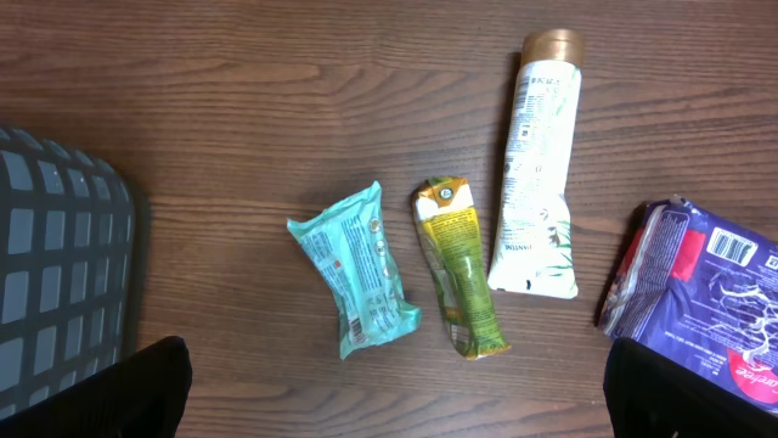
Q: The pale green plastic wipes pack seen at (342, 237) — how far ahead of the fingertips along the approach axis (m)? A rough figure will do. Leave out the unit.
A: 0.21
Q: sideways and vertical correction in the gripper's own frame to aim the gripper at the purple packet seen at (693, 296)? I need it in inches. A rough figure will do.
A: right 9, then down 4
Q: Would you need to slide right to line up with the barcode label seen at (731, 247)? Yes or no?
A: Yes
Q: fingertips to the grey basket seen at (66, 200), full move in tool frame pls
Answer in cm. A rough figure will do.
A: left 20, then down 2, then forward 15
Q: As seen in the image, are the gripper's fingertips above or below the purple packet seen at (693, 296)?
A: Below
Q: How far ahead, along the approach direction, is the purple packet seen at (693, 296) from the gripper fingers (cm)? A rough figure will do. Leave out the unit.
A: 16
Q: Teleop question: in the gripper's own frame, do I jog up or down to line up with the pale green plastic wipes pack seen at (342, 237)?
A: down
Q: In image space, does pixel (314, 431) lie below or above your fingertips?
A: Below
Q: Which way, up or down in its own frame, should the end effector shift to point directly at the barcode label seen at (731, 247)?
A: down
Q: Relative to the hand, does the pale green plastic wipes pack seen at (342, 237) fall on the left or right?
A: left
